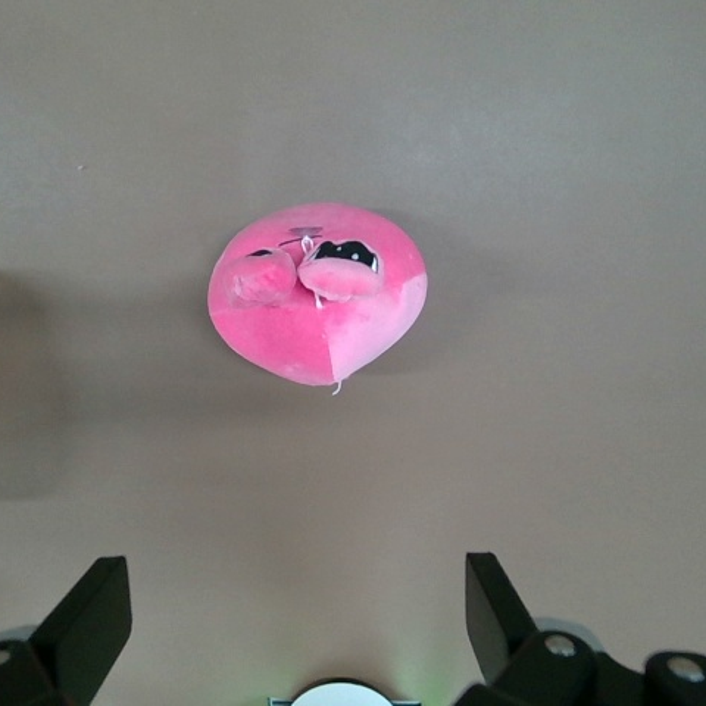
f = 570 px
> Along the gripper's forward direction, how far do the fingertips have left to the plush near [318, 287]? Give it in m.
About 0.228m.
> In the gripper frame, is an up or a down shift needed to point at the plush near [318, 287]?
Up.
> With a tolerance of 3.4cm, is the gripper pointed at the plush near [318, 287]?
No
